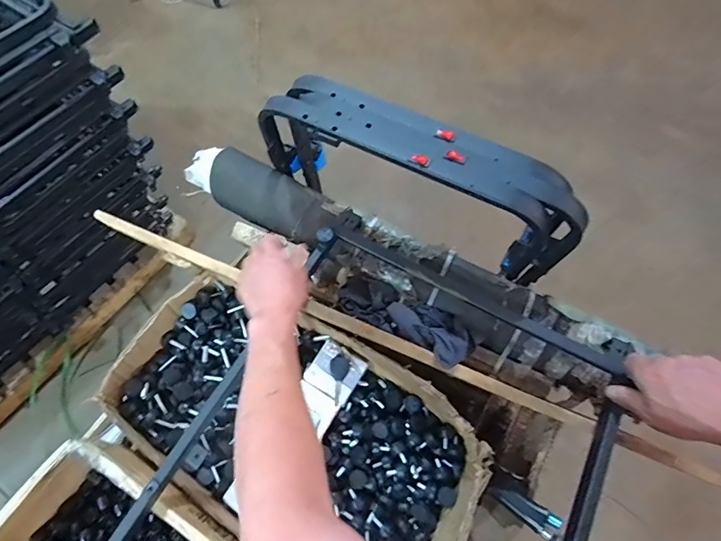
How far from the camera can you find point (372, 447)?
2.311 ft

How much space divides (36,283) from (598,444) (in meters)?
1.464

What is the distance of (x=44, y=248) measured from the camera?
1.231 meters

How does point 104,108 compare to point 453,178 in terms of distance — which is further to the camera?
point 104,108

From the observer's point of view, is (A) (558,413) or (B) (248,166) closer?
(A) (558,413)

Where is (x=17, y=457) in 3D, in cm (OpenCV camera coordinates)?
(-115.2, 62.7, 129.7)

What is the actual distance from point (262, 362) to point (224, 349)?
31.5 cm

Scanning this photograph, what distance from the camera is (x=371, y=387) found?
29.20 inches

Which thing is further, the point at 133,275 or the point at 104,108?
the point at 133,275

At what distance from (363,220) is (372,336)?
0.685 ft

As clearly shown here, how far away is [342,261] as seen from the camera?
0.741m

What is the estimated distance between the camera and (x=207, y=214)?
4.911 feet

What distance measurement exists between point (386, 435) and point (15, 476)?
4.556ft

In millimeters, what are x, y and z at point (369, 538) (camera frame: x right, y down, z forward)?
(12, 416, 655)

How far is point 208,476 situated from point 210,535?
145mm

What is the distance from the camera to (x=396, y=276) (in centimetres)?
71.3

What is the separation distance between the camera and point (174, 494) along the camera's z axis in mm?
579

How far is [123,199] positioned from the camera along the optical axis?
134.7 cm

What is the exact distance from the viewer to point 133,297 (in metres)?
1.529

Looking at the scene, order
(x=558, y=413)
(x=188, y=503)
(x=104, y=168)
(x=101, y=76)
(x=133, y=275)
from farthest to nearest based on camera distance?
(x=133, y=275) > (x=104, y=168) > (x=101, y=76) > (x=558, y=413) > (x=188, y=503)

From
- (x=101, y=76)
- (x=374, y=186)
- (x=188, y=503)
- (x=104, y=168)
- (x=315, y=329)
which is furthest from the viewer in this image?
(x=374, y=186)

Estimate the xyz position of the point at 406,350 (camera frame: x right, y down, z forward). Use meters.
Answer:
(0.070, 0.127, 0.674)

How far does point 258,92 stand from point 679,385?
199.7 centimetres
